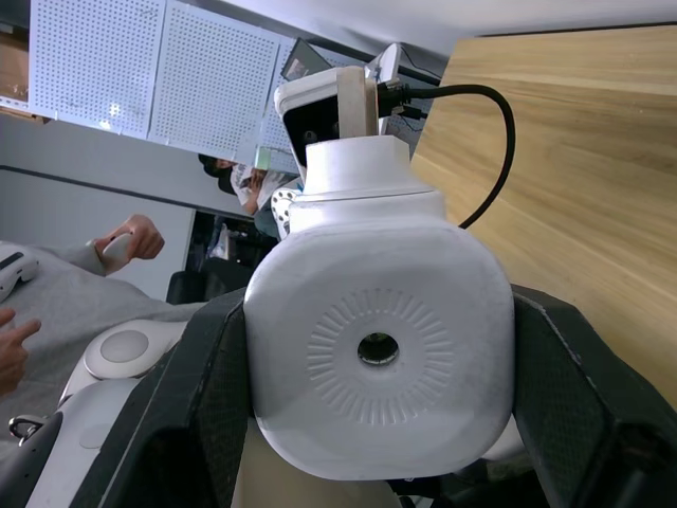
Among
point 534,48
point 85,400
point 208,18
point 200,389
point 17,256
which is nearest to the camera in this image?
point 200,389

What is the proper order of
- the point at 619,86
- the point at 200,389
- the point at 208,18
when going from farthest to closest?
the point at 208,18 > the point at 619,86 > the point at 200,389

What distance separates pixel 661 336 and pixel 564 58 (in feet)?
0.99

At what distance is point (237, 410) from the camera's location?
0.08 meters

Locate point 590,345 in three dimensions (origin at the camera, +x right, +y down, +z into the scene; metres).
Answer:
(0.041, 0.015, 0.066)

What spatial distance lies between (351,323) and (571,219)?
38.6 cm

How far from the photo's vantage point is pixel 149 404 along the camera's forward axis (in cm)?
6.2

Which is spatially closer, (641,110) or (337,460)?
(337,460)

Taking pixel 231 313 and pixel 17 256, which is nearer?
pixel 231 313

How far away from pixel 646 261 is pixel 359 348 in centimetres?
34.0

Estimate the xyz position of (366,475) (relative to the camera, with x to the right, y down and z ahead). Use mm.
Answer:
(6, 48, 89)

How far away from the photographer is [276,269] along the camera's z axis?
3.20 inches

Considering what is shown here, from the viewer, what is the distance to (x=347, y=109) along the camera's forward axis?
0.12m

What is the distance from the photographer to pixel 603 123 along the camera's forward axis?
0.38m

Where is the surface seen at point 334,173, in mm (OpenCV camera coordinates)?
(-1, -18, 93)

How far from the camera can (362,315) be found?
83 millimetres

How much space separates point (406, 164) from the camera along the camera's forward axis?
0.317 feet

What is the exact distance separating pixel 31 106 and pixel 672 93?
1.68 m

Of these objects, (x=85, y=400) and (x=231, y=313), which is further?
(x=85, y=400)

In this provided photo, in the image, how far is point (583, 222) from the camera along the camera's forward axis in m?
0.38

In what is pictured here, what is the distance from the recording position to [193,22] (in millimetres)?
1293

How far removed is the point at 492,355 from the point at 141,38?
1544 mm

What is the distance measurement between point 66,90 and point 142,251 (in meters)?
0.83
